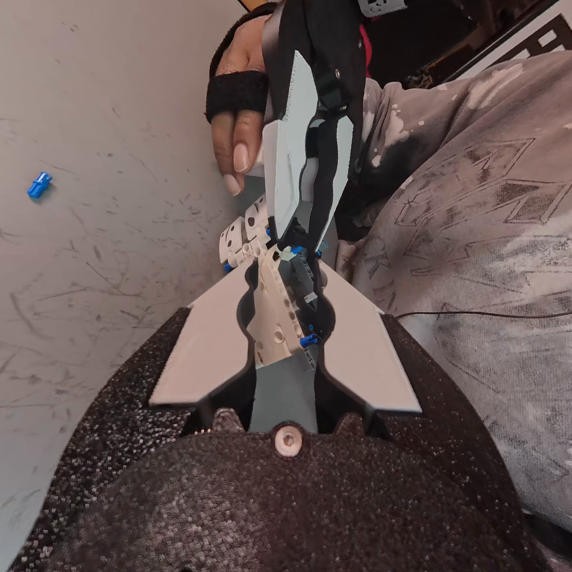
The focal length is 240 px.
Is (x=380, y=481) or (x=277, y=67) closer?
(x=380, y=481)

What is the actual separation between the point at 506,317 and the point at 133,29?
412mm

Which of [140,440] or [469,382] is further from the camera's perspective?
[469,382]

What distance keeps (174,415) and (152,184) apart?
0.182m

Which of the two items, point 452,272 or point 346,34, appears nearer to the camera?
point 346,34

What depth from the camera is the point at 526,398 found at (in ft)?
0.553

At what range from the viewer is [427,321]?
217 mm

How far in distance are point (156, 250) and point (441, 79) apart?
3615mm

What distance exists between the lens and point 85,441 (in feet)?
0.179

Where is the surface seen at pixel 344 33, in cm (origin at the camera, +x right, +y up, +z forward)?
(3.8, 16.2, 15.4)

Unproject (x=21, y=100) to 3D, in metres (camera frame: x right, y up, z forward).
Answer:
(-0.160, 0.112, 0.145)

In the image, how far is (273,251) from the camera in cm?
15.3

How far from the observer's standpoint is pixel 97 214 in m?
0.151

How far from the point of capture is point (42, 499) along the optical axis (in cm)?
9.9

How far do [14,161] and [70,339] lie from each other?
10.4 centimetres

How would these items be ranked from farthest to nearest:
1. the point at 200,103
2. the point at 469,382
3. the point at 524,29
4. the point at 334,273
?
the point at 524,29 → the point at 200,103 → the point at 469,382 → the point at 334,273

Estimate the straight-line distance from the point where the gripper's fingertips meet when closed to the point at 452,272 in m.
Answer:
0.158

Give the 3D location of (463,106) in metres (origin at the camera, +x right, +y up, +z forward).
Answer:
(0.209, 0.212, 0.283)

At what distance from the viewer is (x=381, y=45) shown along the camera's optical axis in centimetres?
91.5

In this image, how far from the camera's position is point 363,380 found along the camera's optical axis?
0.225 feet

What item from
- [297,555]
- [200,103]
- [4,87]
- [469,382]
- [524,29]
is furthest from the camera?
[524,29]

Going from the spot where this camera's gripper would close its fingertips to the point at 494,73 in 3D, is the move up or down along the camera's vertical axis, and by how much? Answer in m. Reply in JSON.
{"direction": "up", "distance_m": 0.227}

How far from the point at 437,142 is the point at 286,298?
32.9 centimetres

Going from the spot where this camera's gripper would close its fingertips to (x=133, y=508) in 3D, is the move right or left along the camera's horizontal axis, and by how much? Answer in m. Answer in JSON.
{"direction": "left", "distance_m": 0.027}

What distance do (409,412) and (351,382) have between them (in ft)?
0.051

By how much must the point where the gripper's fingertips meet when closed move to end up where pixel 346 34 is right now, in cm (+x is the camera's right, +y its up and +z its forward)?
(4.0, 14.9, 0.3)

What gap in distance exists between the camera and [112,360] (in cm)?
13.1
